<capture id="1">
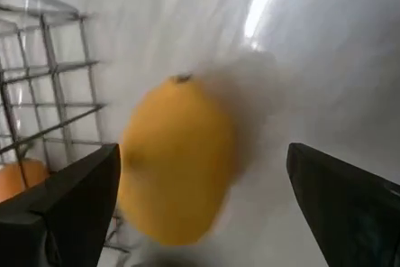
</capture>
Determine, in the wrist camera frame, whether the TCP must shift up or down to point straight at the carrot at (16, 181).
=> Down.
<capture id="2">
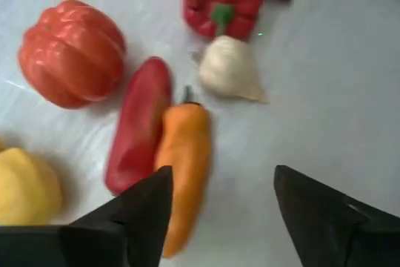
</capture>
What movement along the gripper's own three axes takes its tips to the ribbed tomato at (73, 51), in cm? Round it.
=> 10 cm left; 5 cm up; 7 cm forward.
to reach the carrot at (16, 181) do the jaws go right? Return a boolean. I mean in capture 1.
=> False
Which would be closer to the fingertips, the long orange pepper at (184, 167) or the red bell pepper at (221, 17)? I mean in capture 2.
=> The long orange pepper.
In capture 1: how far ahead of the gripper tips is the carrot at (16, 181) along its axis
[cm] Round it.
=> 5 cm.
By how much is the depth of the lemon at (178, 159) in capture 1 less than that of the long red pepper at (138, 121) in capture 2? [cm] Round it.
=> 6 cm.
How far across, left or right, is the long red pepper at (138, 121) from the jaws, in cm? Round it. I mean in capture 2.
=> 6 cm left.
